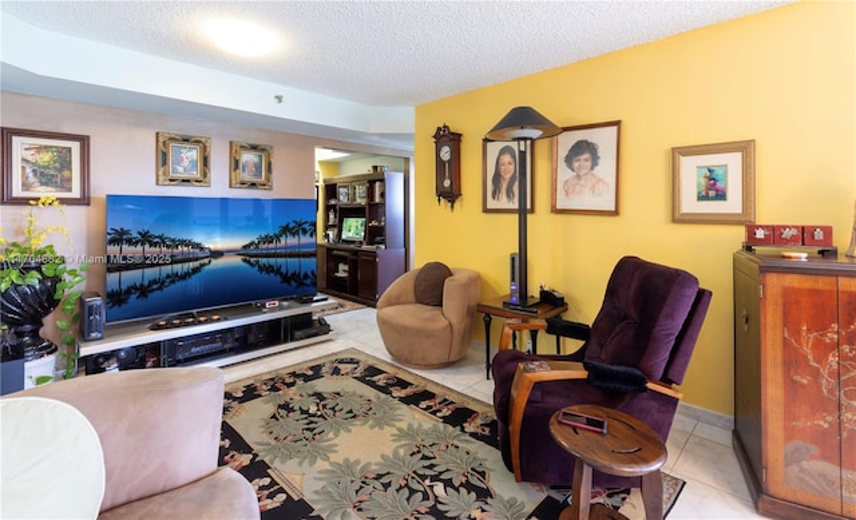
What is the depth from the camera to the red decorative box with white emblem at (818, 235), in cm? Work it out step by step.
Edge pixels: (803, 236), (832, 236)
Real size parallel to the image plane ≈ 14.5 cm
Size in pixels = 832 − 803 = 29 px
Focal length ≈ 410 px
Distance = focal length × real size / size in pixels = 410 × 14.5 / 29 = 205.0 cm
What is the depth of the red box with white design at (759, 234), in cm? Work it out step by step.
Edge pixels: (745, 234), (773, 234)
Real size parallel to the image plane ≈ 14.7 cm
Size in pixels = 773 − 745 = 28 px
Distance = focal length × real size / size in pixels = 410 × 14.7 / 28 = 215.2 cm
